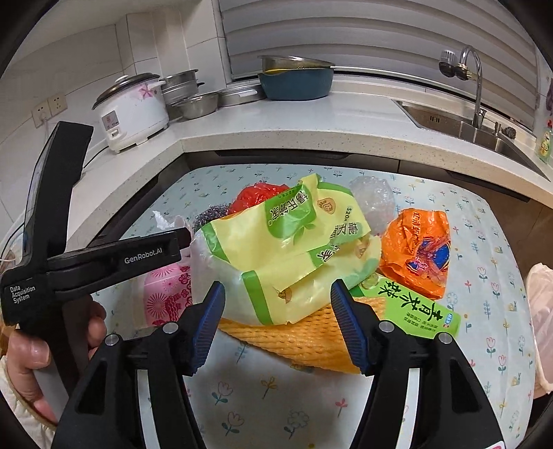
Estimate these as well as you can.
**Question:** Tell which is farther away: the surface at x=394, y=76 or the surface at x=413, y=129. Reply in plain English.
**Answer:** The surface at x=394, y=76 is further away.

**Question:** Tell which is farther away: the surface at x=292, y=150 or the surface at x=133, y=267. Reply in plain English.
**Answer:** The surface at x=292, y=150 is further away.

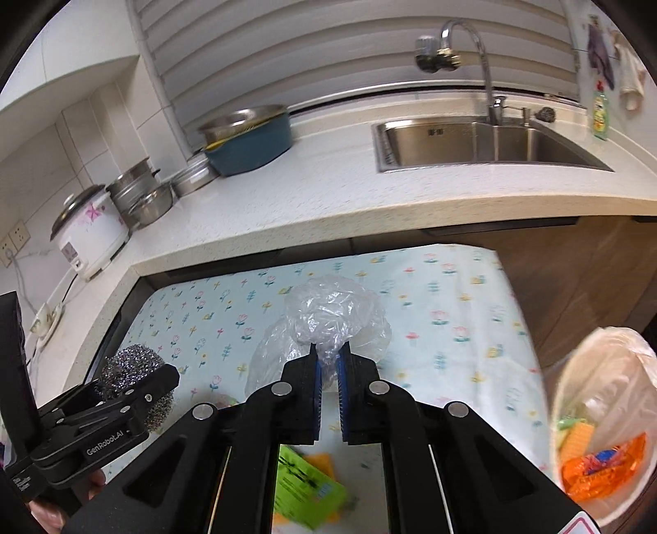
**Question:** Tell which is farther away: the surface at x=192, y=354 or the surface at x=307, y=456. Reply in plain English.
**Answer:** The surface at x=192, y=354 is further away.

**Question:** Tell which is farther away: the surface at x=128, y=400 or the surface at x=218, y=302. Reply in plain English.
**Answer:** The surface at x=218, y=302 is further away.

